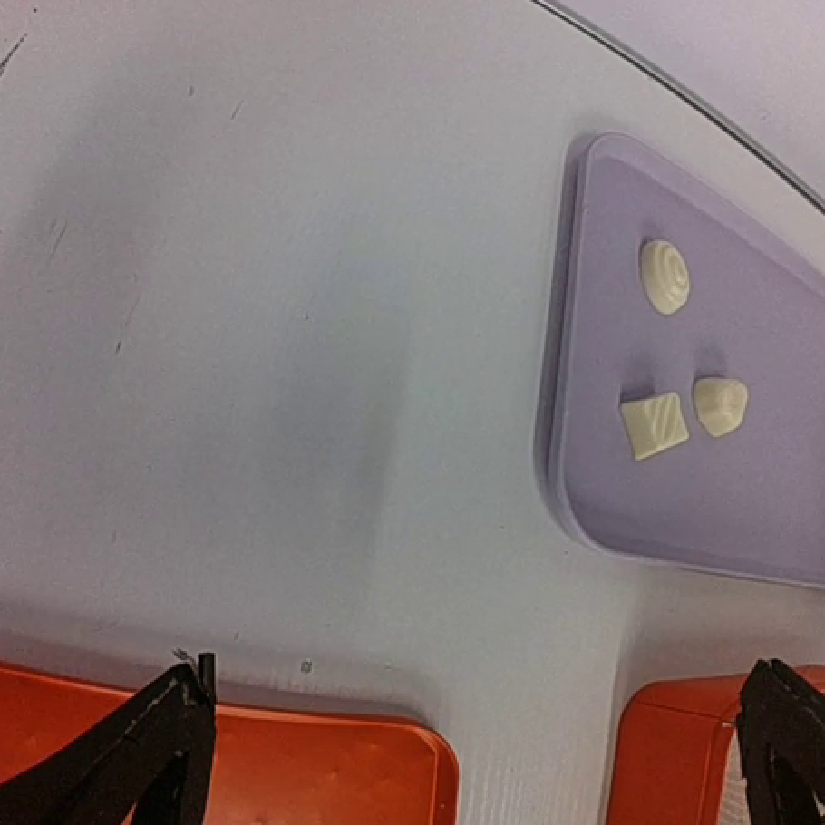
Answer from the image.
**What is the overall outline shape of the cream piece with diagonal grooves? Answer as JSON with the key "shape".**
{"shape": "square"}

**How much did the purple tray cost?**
Can't tell from the photo.

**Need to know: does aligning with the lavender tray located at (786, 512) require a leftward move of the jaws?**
no

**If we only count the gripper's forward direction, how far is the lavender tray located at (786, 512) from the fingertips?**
8.0 inches forward.

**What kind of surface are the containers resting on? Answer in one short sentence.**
They are on a flat, pale grey surface with some scuff marks.

